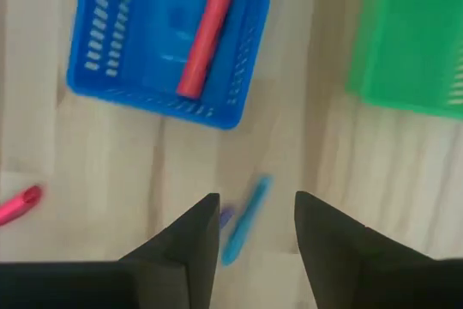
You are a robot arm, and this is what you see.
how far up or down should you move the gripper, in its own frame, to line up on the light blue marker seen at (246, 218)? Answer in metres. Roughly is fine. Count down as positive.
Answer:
0.08
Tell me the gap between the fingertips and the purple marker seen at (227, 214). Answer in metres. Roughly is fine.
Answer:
0.15
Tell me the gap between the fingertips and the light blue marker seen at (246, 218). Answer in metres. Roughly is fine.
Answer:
0.15
